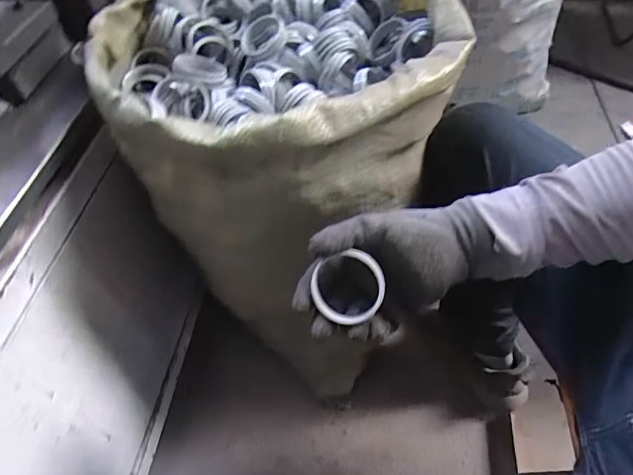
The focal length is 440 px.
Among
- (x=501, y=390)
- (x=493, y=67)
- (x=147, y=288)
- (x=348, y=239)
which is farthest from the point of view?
(x=493, y=67)

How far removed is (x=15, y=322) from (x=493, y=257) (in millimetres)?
435

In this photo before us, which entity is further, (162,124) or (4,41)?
(4,41)

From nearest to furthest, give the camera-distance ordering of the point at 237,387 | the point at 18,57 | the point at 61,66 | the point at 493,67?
the point at 18,57
the point at 61,66
the point at 237,387
the point at 493,67

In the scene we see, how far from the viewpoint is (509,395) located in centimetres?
73.4

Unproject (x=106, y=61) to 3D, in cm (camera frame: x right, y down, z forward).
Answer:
(-22.2, -18.6, 46.0)

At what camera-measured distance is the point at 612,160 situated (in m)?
0.37

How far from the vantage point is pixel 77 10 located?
21.59 inches

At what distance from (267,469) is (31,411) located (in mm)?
430

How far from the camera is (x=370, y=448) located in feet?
2.43

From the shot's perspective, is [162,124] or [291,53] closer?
[162,124]

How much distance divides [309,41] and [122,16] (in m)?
0.22

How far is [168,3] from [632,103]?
1311mm

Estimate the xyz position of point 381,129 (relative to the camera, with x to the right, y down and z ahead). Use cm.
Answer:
(6.4, -10.7, 42.9)

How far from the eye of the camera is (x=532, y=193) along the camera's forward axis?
14.64 inches

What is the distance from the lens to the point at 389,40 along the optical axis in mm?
567

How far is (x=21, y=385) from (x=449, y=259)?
1.343 ft

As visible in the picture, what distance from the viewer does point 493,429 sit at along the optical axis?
2.408 feet

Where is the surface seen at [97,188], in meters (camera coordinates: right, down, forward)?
(-0.259, -0.058, 0.513)

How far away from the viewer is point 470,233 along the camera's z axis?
365mm

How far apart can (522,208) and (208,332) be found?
2.108ft

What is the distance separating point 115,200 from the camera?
554 mm

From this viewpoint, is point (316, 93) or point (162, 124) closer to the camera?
point (162, 124)
